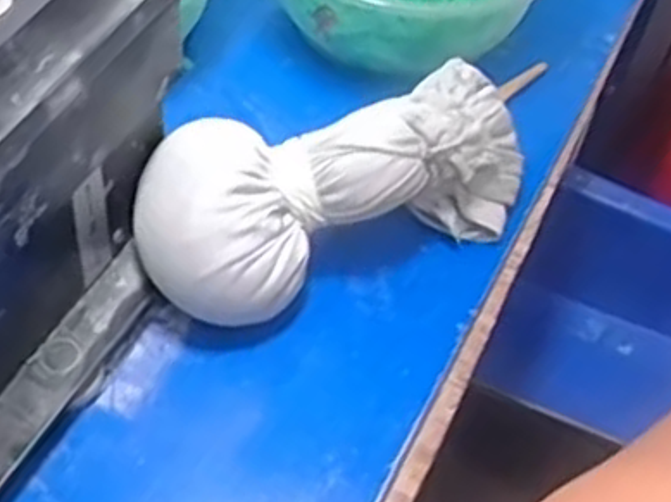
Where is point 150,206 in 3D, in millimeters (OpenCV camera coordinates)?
(-58, -14, 318)

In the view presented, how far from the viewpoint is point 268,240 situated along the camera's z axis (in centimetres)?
32.6

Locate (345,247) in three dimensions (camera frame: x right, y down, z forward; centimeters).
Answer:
(0.3, -0.2, 36.8)

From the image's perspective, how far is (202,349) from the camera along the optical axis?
343 mm

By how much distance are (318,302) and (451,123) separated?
0.076 m

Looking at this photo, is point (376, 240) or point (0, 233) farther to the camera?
point (376, 240)

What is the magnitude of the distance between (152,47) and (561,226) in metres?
0.274

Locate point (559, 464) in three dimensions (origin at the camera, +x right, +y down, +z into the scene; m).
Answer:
(0.098, 0.095, 0.480)

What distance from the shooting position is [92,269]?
1.089ft

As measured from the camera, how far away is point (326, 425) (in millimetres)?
334

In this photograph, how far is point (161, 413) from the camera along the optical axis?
328mm

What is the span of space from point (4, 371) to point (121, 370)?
0.144ft

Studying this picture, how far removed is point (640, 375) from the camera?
0.498 metres

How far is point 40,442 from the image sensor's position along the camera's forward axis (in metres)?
0.305

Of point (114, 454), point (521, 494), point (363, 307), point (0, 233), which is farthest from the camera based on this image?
point (521, 494)

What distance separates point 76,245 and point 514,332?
250mm

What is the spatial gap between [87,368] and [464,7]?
18.1 cm

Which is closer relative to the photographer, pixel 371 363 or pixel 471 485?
pixel 371 363

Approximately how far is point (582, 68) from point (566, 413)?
0.154 meters

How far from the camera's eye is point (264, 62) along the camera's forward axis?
42.9 cm

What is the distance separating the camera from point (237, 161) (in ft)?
1.060

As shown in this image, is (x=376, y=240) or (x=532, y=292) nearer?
(x=376, y=240)

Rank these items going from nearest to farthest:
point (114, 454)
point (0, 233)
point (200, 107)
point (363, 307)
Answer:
point (0, 233), point (114, 454), point (363, 307), point (200, 107)
